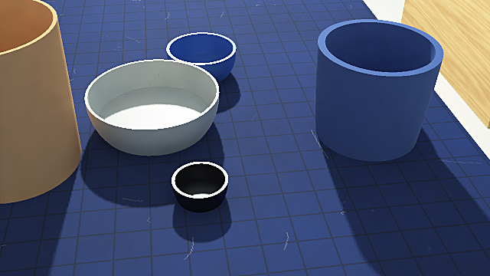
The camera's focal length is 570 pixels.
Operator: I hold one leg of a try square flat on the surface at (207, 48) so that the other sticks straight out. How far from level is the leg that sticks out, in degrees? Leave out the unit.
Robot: 17
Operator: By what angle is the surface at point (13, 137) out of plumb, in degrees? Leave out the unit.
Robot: 0
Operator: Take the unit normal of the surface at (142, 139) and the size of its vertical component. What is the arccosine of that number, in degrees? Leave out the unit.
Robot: 82
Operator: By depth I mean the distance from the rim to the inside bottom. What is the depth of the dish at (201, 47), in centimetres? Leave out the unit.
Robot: 1.6
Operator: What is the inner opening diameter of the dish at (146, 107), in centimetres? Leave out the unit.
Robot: 8.4
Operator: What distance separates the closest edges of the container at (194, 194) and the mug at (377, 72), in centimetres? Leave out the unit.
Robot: 7.6
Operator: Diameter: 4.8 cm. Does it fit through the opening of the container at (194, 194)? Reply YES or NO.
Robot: NO
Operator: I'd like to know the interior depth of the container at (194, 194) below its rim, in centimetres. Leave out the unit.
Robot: 1.0
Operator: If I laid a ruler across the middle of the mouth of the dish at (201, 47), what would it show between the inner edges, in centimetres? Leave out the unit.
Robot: 4.8
